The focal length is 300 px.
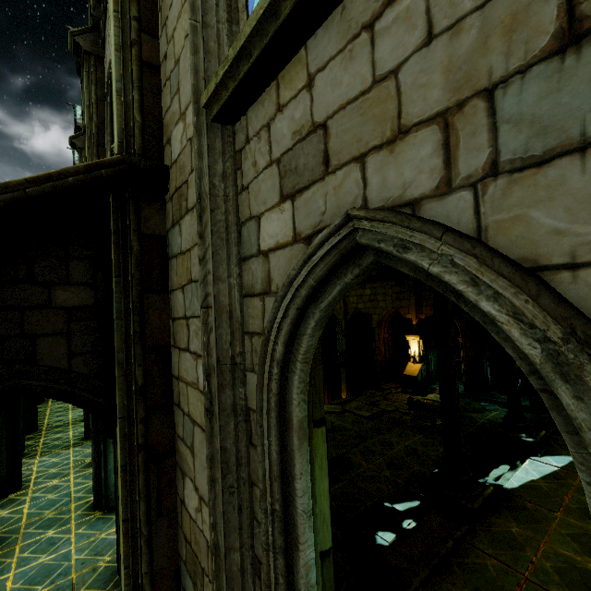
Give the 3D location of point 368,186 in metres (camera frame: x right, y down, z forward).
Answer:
(0.40, -0.60, 1.63)

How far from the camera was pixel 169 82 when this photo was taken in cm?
354

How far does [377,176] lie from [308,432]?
219cm

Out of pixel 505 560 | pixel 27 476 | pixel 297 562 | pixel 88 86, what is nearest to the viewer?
pixel 297 562

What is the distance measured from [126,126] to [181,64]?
1.04 metres

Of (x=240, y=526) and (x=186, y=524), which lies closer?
(x=240, y=526)

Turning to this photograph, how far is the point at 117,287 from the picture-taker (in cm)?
346

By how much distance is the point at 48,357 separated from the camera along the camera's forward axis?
10.4 ft

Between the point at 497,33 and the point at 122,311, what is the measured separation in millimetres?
3815

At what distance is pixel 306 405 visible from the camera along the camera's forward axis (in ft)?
8.29

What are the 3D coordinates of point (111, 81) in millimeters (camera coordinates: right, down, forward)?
(-4829, -5604, 7746)

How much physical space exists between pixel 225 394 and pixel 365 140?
2.40m

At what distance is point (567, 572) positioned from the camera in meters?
5.00

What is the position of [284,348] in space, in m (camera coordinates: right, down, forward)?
(-0.09, 0.43, 2.37)

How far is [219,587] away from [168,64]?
557 centimetres

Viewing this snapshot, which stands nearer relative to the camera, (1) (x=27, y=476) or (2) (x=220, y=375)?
(2) (x=220, y=375)

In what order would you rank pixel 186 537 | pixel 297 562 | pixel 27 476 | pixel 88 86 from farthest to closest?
pixel 27 476
pixel 88 86
pixel 186 537
pixel 297 562

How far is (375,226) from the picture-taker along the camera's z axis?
1.60 metres

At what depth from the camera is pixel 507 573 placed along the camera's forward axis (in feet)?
16.5

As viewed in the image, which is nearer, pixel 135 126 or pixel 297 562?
pixel 297 562

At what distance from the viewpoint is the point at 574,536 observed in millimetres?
5723

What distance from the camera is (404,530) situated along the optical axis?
7078mm

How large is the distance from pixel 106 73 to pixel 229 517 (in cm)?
1114
